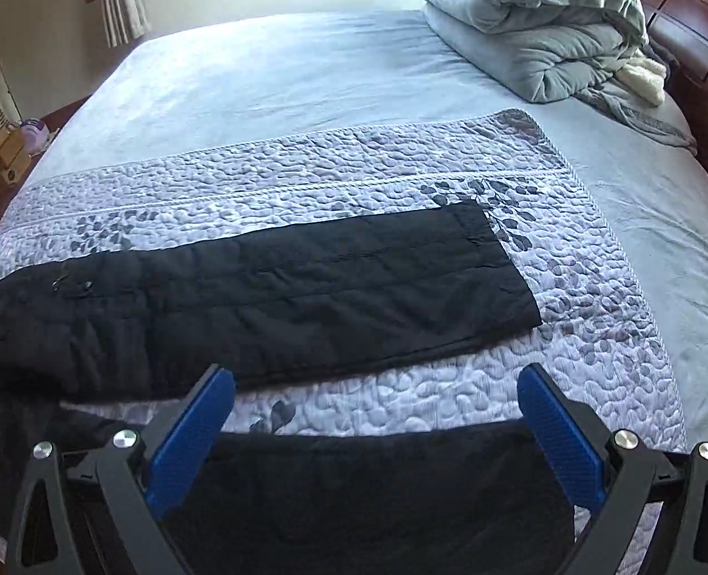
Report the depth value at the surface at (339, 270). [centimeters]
38
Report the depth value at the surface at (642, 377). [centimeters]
30
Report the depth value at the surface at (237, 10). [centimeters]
129
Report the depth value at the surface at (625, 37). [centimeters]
51
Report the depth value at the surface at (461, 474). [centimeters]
26
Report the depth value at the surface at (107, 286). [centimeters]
37
